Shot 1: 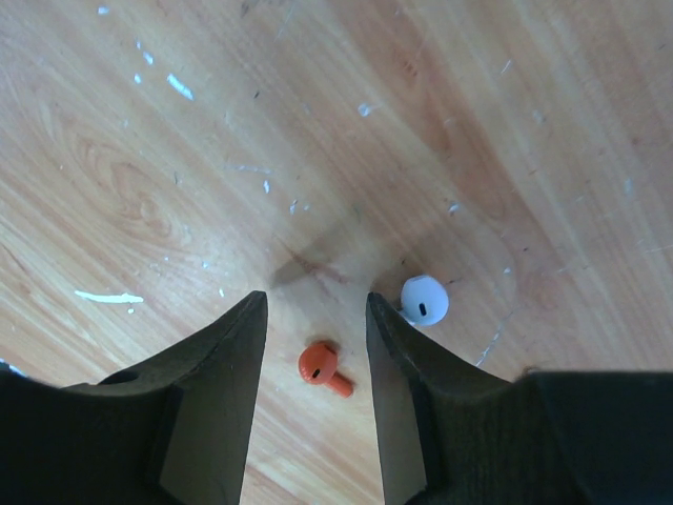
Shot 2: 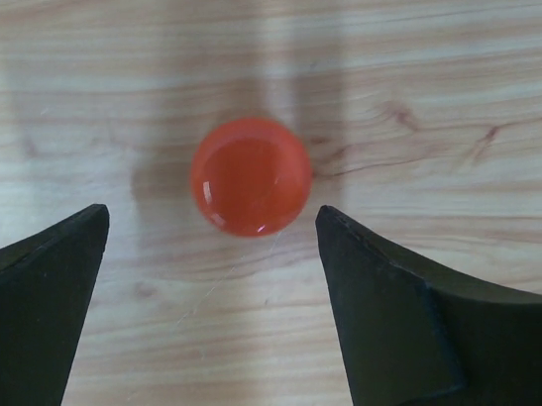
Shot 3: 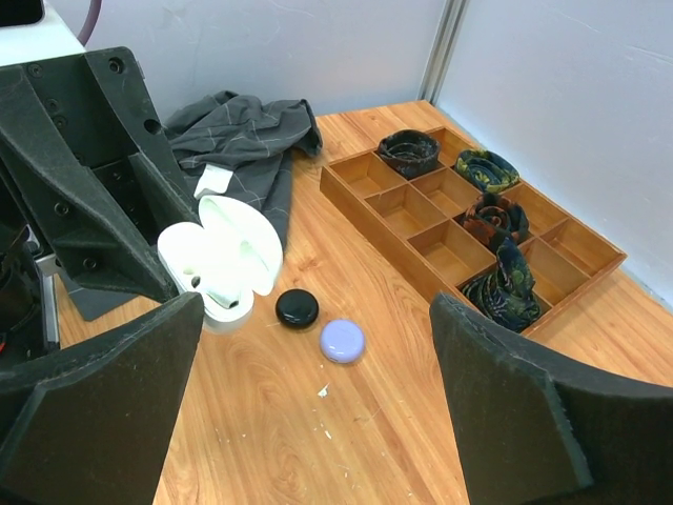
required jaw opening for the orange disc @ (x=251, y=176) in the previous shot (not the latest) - 5 centimeters
